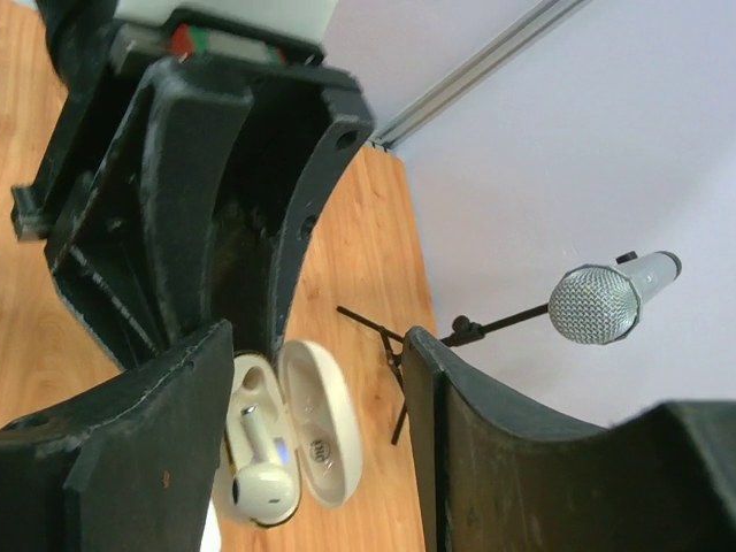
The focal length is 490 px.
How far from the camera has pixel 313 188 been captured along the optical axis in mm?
152

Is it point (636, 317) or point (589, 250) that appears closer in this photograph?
point (636, 317)

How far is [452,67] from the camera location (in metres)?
0.80

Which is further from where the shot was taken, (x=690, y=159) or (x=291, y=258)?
(x=690, y=159)

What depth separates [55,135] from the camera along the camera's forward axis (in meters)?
0.14

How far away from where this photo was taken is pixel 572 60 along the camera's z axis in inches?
27.26

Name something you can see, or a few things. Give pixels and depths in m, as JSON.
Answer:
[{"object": "microphone", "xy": [598, 304], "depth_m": 0.283}]

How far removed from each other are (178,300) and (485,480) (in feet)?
0.32

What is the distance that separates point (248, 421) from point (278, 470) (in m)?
0.02

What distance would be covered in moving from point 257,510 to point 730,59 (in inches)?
26.45

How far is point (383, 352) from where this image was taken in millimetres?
690

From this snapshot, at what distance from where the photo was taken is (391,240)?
2.604ft

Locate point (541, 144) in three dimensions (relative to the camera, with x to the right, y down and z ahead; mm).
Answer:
(243, -186, 710)

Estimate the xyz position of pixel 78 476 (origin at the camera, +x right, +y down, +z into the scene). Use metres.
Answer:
(-0.035, 0.025, 0.058)

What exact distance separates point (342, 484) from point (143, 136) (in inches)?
4.38

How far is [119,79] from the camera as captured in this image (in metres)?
0.12

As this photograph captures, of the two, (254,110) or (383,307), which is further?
(383,307)

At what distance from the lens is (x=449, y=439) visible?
88 millimetres
